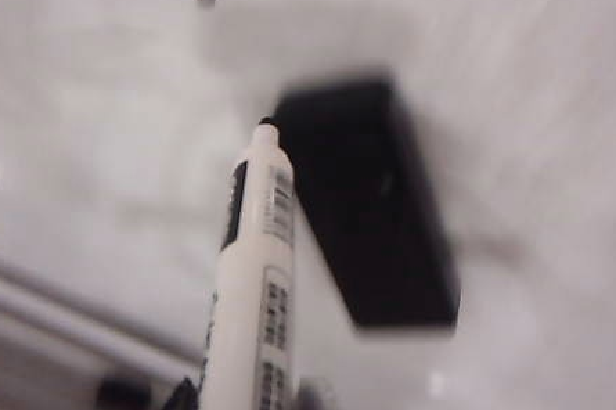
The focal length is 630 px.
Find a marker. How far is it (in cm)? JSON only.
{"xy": [247, 364], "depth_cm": 9.5}
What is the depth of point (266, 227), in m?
0.123
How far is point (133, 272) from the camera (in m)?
0.353
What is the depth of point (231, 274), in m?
0.112
